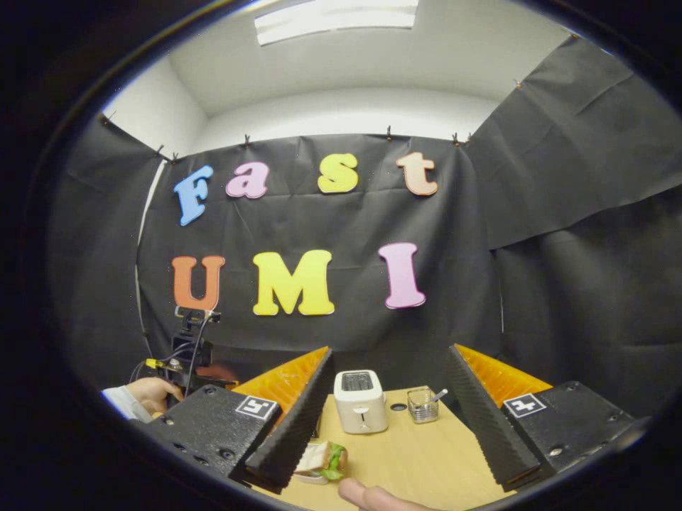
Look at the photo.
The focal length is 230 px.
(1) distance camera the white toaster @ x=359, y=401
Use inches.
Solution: Depth: 17.8 in.
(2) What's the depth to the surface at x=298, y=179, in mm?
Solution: Maybe 1035 mm.
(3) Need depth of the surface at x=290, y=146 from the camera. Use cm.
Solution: 106.4 cm.
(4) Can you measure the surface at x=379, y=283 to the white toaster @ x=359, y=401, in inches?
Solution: I'd say 21.2 in.
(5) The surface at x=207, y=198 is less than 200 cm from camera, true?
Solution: yes
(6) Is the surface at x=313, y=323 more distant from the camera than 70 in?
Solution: no
